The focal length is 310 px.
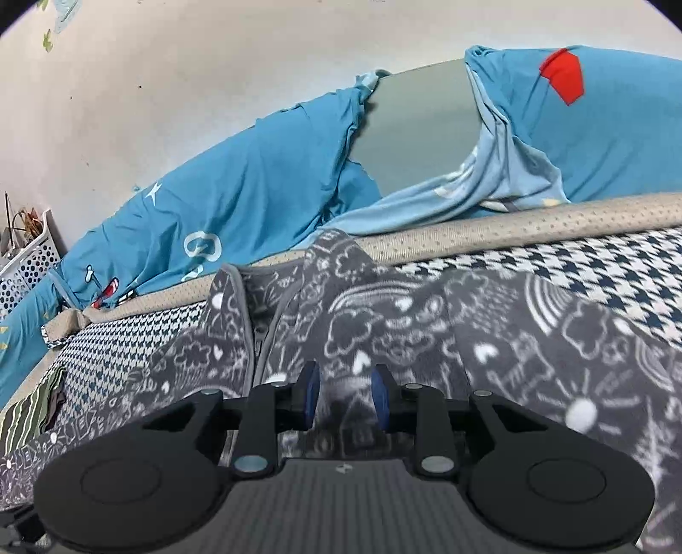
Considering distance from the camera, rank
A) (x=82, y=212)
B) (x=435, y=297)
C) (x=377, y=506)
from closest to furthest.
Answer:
(x=377, y=506), (x=435, y=297), (x=82, y=212)

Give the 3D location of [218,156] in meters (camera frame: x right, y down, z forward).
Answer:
(-0.155, -0.176, 0.353)

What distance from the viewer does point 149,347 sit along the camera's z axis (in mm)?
366

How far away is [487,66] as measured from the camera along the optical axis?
21.8cm

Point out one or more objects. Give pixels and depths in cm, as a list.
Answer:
- garment [426,324]: 18.1 cm

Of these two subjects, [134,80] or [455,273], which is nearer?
[455,273]

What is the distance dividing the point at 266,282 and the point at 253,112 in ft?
0.831

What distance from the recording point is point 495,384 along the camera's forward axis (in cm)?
14.3

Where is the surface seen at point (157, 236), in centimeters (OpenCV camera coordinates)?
(-27.8, -9.0, 41.8)

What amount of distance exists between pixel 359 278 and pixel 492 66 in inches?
9.47

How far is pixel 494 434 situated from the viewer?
0.063 meters

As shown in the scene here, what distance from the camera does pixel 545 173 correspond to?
0.737ft

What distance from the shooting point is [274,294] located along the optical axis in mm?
286

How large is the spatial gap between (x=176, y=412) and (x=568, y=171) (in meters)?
0.330

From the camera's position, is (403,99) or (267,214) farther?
(267,214)

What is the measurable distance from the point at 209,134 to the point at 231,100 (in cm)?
6.8

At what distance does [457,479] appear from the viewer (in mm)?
52

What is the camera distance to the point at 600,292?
167 mm
